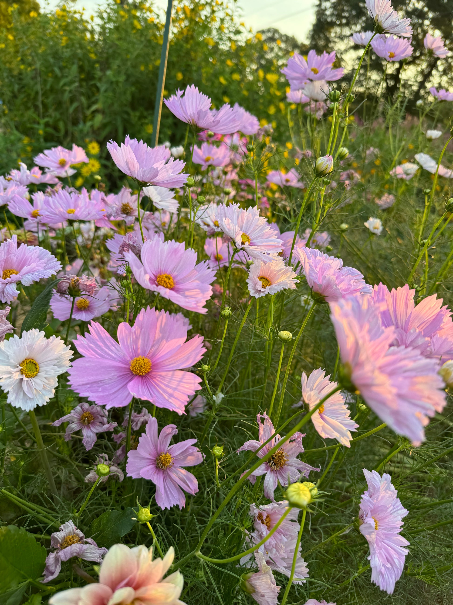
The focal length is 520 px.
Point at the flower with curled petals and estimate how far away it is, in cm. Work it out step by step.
Position in the image: (165, 464)
Edges: (146, 425), (185, 505)
Span in the image = sqrt((185 - 146)^2 + (505 - 425)^2) = 89 px
True span: about 5.5 cm
Distance = focal length * true span / span in the image = 520 * 5.5 / 89 = 32.1 cm
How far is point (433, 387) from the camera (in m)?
0.192
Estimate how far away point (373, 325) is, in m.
0.201
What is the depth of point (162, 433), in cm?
32.4
